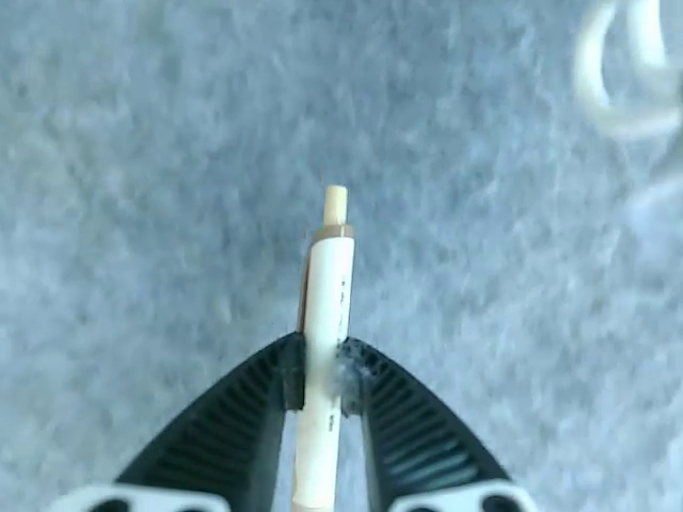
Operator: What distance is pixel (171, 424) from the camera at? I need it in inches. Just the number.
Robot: 3.6
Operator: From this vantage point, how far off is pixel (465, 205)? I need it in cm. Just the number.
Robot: 13.8
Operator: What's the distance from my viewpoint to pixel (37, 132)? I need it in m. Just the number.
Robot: 0.123
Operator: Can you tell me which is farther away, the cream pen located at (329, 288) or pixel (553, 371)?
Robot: pixel (553, 371)
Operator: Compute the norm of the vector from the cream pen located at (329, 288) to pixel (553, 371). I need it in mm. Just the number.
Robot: 82
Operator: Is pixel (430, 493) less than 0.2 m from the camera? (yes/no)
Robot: yes
